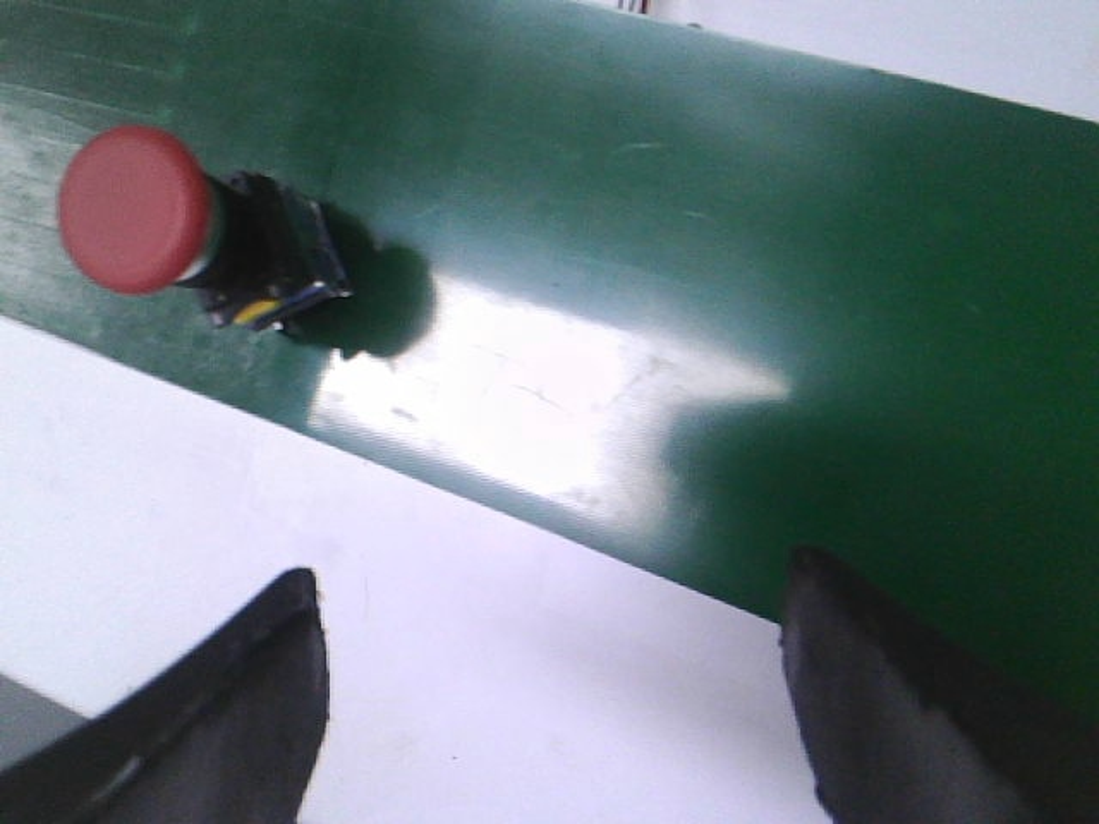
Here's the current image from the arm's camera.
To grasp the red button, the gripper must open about 3.2 cm.
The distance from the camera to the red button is 17.2 cm.
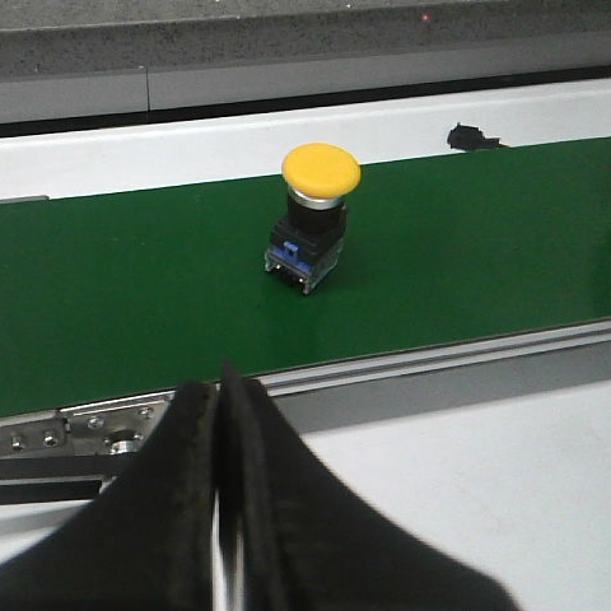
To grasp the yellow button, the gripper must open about 3.6 cm.
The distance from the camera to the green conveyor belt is 33.8 cm.
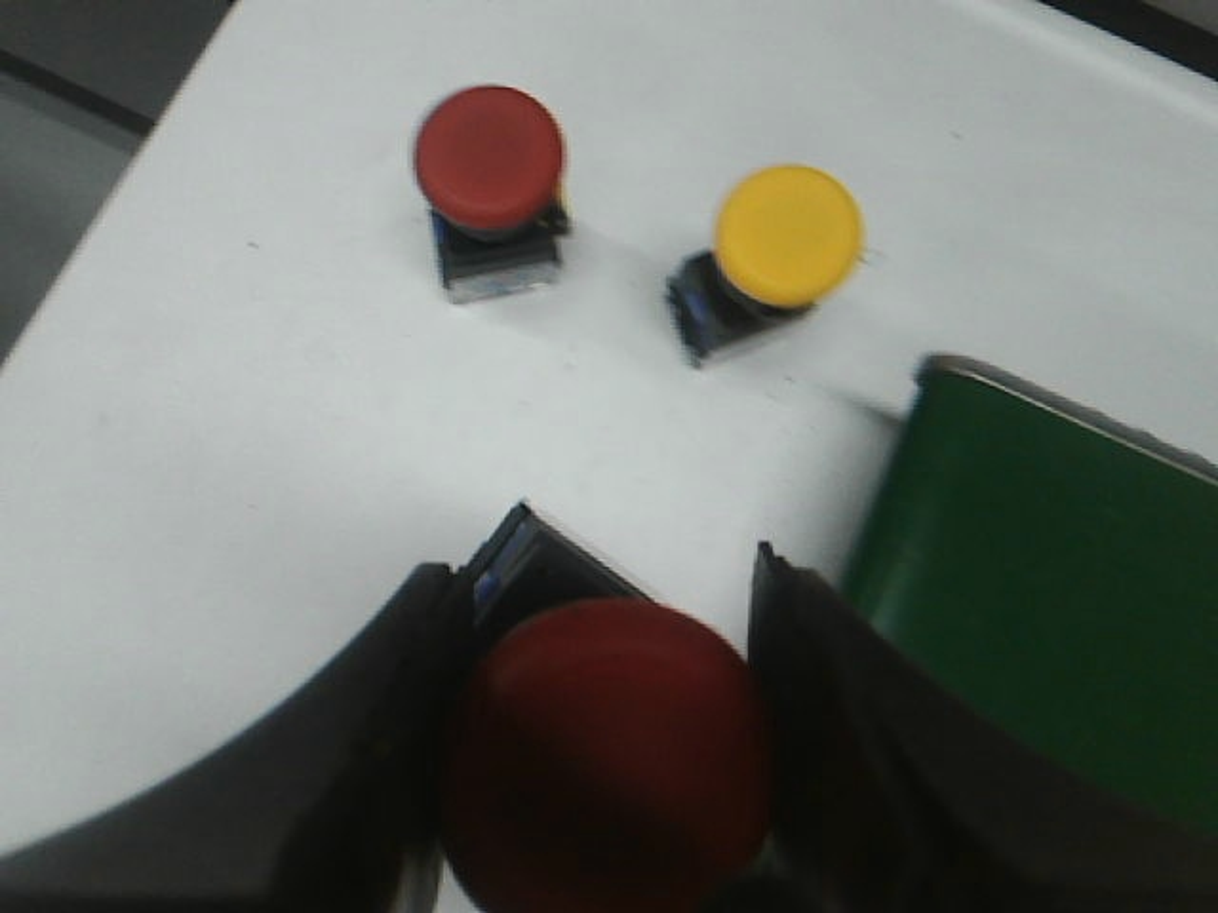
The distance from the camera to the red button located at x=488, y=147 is 23.3 cm.
